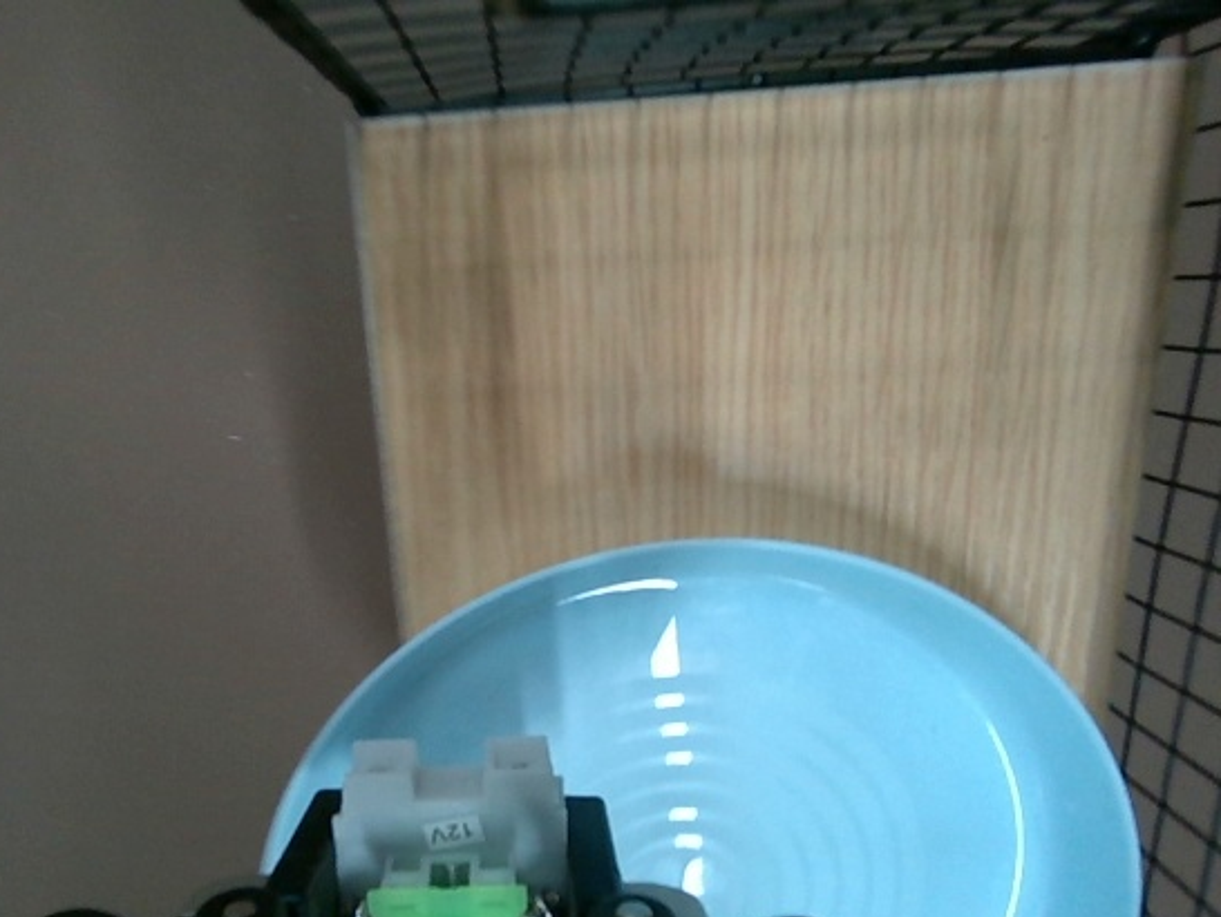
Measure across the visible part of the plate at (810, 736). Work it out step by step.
Real size ≈ 16.0 cm
Opposite edges: (387, 662), (1139, 868)
Size in the image = √((1139 − 387)² + (868 − 662)²) = 780 px
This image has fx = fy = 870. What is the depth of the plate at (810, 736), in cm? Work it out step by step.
Distance = focal length × real size / size in the image = 870 × 16.0 / 780 = 17.8 cm
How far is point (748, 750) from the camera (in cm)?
18.9
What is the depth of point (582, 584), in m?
0.169
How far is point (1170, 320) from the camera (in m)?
0.167
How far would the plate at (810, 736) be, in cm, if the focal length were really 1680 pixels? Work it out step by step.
Distance = focal length × real size / size in the image = 1680 × 16.0 / 780 = 34.5 cm
